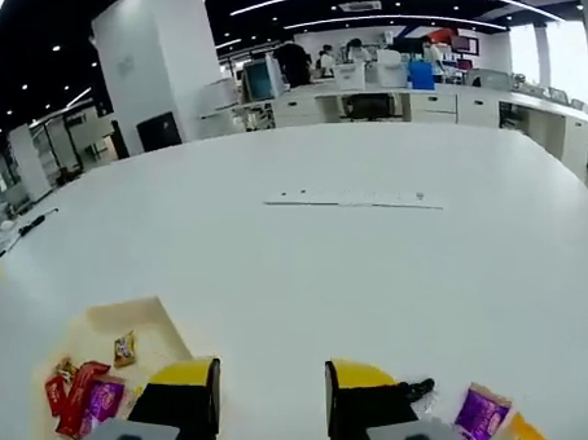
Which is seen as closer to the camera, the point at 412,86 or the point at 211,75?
the point at 412,86

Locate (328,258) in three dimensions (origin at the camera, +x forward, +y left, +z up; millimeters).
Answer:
(315, -40, -44)

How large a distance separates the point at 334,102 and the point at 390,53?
1.001m

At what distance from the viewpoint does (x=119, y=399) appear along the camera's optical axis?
0.535 feet

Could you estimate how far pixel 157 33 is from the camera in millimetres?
2072

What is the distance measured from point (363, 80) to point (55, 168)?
302.02 inches

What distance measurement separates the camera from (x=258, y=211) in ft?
1.469

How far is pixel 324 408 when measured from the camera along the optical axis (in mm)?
164

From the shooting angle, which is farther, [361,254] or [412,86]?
[412,86]

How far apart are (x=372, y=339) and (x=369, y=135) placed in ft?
2.175

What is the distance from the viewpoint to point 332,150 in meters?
0.664

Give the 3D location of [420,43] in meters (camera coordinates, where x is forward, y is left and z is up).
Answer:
(4.311, -2.631, 3.641)

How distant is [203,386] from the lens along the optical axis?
7.1 centimetres

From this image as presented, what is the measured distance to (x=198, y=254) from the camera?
36.8 cm

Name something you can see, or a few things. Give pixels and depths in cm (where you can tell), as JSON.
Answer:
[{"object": "purple packet", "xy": [481, 414]}, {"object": "long white strip", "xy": [352, 198], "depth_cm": 43.1}, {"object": "tray", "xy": [131, 315], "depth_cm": 24.4}]

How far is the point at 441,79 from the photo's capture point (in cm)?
456.8

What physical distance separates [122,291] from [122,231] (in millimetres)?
224

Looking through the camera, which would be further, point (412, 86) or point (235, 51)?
point (235, 51)
